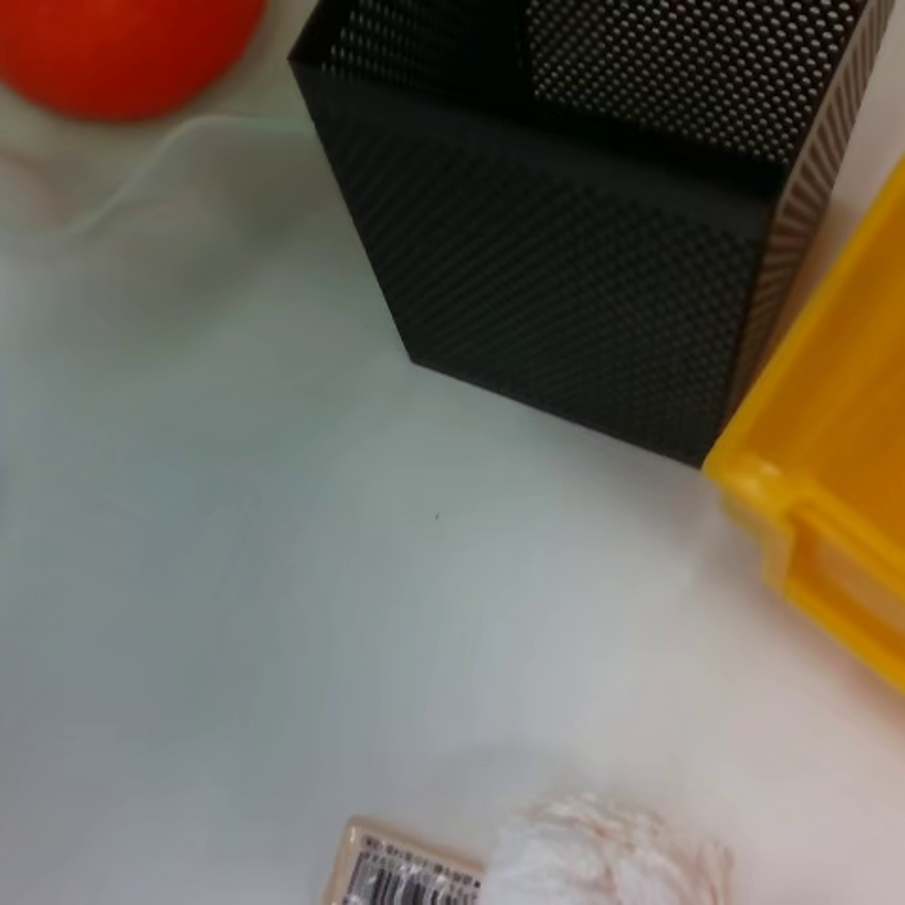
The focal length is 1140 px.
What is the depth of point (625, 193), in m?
0.155
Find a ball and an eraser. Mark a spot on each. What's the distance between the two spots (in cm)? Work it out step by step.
Ball: at (613, 851), depth ~ 22.2 cm
Eraser: at (413, 873), depth ~ 22.6 cm
Difference in the image plane ~ 3.9 cm
Depth difference = 22.6 - 22.2 = 0.4 cm
Total distance = sqrt(difference in the image plane**2 + depth difference**2) = sqrt(3.9**2 + 0.4**2) = 3.9 cm
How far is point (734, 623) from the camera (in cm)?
23.1
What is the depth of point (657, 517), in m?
0.241
